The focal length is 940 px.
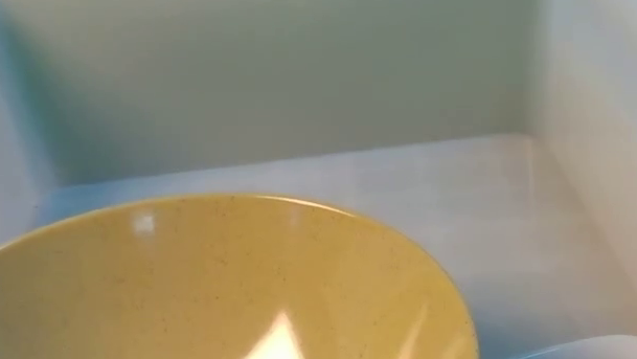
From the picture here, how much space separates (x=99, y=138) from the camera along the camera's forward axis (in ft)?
2.16

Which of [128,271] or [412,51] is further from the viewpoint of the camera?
[412,51]

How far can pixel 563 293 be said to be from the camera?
52.0 cm

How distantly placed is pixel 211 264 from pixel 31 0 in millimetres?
254

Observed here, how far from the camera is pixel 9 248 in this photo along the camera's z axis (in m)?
0.44

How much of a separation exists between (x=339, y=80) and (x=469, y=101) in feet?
0.31

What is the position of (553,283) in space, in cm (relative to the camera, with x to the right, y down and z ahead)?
(13.3, 5.9, 52.8)

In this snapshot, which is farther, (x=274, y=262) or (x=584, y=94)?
(x=584, y=94)

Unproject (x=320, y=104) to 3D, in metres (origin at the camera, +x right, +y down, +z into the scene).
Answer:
(0.001, -0.053, 0.658)

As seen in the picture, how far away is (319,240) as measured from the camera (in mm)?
456

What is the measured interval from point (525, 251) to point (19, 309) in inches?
11.11

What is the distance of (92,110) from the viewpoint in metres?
0.65

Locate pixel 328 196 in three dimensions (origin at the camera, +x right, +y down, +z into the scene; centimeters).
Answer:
(0.7, 1.1, 62.5)

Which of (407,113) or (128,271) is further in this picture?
(407,113)

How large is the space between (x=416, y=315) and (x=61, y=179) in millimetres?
344

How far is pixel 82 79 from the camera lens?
64.0 cm

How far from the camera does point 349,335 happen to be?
0.43 m

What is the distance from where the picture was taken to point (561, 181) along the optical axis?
24.49 inches

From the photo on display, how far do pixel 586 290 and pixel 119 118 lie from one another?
32.9 cm

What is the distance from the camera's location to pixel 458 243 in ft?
1.87

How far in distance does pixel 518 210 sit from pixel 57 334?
0.29 m
